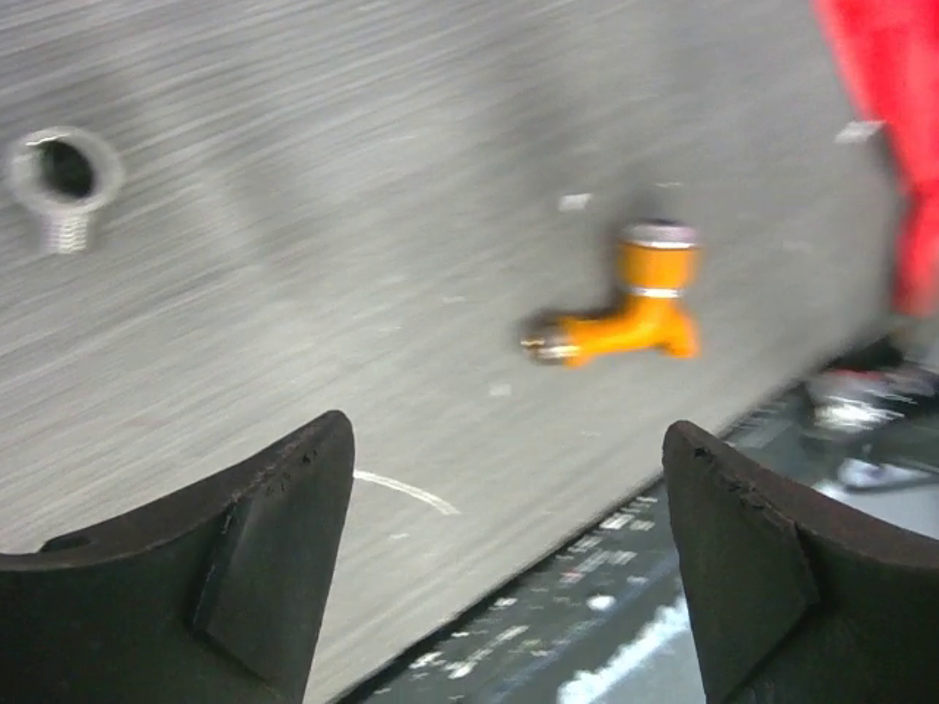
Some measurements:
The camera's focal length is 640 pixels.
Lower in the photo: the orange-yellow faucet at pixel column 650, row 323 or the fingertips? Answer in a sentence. The fingertips are lower in the photo.
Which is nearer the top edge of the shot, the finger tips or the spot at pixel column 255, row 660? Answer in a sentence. The finger tips are nearer the top of the shot than the spot at pixel column 255, row 660.
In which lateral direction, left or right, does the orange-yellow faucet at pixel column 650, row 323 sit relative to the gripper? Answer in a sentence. The orange-yellow faucet at pixel column 650, row 323 is positioned to the gripper's right.
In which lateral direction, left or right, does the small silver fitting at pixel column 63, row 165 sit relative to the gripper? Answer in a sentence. The small silver fitting at pixel column 63, row 165 is positioned to the gripper's left.
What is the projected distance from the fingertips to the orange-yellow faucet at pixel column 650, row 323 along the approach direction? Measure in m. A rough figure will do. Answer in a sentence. Depth-wise, along the approach, the orange-yellow faucet at pixel column 650, row 323 lies in front of the fingers by 0.15 m.
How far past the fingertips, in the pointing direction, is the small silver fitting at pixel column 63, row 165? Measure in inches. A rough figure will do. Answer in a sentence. In the pointing direction, the distance still to close between the jaws and the small silver fitting at pixel column 63, row 165 is 4 in.
